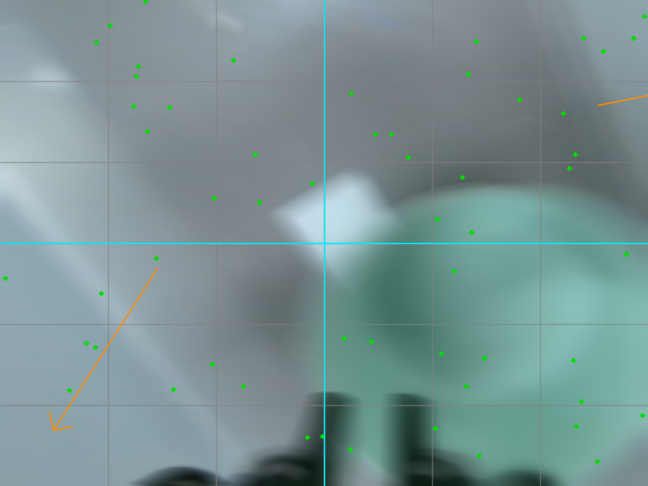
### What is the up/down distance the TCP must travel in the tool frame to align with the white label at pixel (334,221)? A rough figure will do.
Up by 2 inches.

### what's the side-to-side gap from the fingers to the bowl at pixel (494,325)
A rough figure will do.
Right by 2 inches.

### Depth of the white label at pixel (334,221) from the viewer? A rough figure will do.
9 inches.

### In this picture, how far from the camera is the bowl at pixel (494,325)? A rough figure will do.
9 inches.

